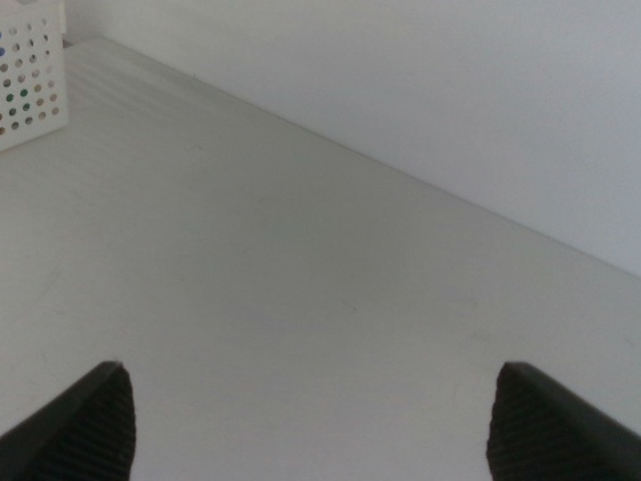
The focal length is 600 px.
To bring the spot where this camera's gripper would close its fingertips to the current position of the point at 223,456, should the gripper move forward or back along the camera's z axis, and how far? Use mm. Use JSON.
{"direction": "forward", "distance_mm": 270}

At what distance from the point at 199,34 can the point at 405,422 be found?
0.55 m

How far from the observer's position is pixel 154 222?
1.816ft

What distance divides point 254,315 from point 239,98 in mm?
370

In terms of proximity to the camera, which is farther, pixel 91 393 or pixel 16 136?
pixel 16 136

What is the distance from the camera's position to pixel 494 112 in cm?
58.5

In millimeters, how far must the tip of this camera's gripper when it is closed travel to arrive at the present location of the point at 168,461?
300

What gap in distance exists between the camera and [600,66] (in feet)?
1.69

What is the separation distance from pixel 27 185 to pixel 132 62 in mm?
286

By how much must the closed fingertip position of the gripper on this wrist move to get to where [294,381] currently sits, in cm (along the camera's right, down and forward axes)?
(-1.9, 7.1, 32.2)

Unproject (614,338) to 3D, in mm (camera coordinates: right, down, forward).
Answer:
(243, 81, 517)

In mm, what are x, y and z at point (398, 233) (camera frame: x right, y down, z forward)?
(75, -7, 589)

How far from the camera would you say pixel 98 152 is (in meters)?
0.63

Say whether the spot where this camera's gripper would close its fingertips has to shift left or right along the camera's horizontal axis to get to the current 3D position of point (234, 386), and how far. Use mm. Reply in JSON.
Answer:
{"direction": "left", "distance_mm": 61}

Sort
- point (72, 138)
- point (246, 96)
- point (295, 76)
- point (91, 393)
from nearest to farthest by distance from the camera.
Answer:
point (91, 393)
point (72, 138)
point (295, 76)
point (246, 96)

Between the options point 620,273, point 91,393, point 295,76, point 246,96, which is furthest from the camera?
point 246,96

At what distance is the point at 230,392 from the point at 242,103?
0.42 metres

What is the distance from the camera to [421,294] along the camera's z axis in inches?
20.77

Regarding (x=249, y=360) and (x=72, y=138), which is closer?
(x=249, y=360)

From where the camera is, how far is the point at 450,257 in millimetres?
572

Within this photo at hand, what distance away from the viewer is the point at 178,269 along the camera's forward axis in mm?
513

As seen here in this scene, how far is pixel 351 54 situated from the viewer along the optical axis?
0.64 metres

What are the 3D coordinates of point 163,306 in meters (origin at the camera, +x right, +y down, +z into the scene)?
(-0.126, 0.053, 0.478)

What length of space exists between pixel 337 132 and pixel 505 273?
0.26 metres

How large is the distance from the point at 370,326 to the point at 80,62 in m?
0.54

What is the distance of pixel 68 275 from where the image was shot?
0.49 m
